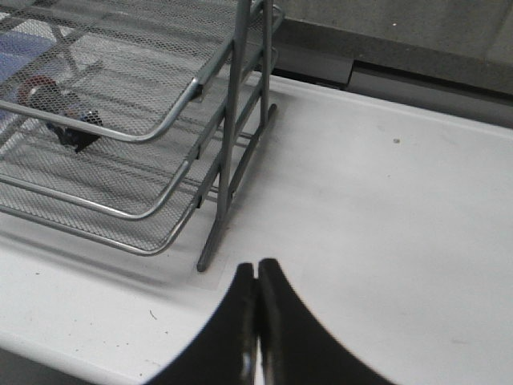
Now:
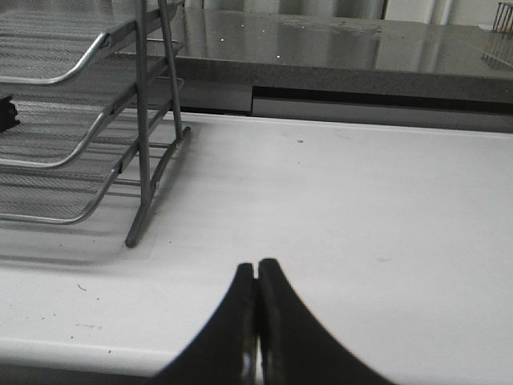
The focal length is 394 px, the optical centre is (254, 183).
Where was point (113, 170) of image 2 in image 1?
[191, 205]
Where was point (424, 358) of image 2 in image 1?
out of view
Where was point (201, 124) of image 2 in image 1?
[289, 98]
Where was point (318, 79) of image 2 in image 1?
[437, 65]
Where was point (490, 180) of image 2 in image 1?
out of view
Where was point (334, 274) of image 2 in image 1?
[400, 351]
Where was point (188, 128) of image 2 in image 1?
[274, 106]
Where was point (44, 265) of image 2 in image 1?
[122, 279]
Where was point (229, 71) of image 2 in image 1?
[331, 41]
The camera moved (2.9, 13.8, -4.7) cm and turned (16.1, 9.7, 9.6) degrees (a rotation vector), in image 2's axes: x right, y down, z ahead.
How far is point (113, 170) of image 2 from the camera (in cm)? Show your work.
Match in image 1: (191, 205)
Lens distortion: small
Corrected for the turn = (191, 205) rotated by (-16.1, -9.7, -9.6) degrees = (129, 342)
Parallax in y = 342 - 170 = 172 px
Pixels from centre = 342 - 183 = 159 px
Depth = (focal length × move down - pixels from centre × move ahead) / parallax = (394 × 13.8 - 159 × (-4.7)) / 172 = (5437.2 - (-747.3)) / 172 = 6184.5 / 172 = 36.0 cm
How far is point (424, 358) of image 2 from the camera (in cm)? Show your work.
Match in image 1: out of view, so can't triangulate
Estimated depth ≈ 29.1 cm
